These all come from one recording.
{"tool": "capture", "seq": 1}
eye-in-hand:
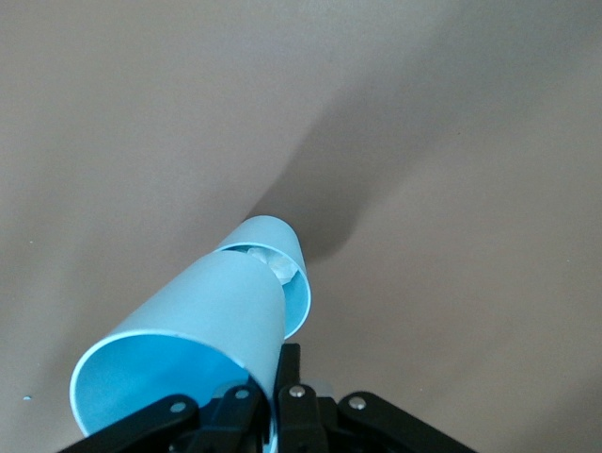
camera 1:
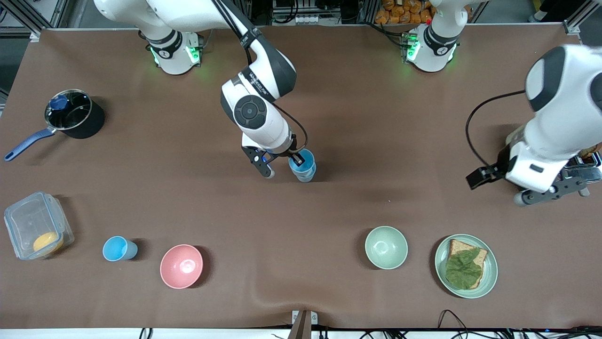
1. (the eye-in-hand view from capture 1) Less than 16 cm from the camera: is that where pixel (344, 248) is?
No.
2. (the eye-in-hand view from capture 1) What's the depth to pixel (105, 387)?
14.5 cm.
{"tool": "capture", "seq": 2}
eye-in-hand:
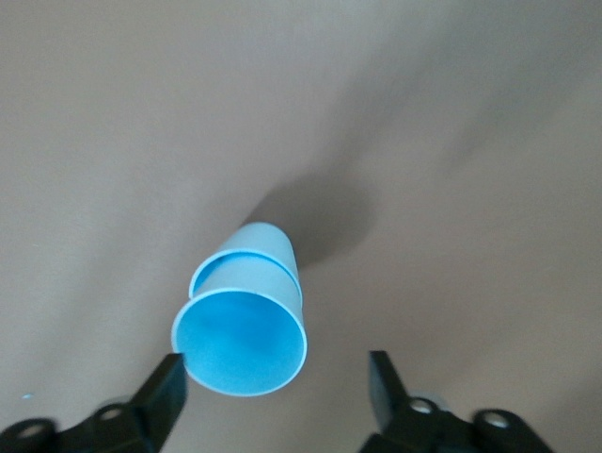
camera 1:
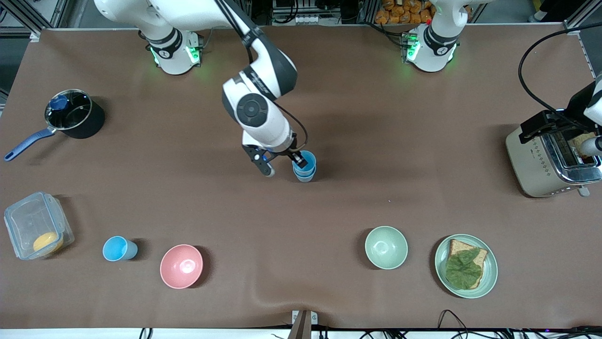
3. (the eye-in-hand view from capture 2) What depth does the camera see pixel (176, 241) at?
30.3 cm.
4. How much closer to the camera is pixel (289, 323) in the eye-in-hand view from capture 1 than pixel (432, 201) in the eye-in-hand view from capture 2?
6.1 cm.
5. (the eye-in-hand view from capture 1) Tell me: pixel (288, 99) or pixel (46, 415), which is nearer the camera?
Pixel (288, 99).
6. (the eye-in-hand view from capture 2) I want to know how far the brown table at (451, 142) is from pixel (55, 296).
36.1 cm.
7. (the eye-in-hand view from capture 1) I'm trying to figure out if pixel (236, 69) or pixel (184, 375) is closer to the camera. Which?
Pixel (184, 375).
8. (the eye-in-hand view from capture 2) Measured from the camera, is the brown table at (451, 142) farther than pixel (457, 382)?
No.
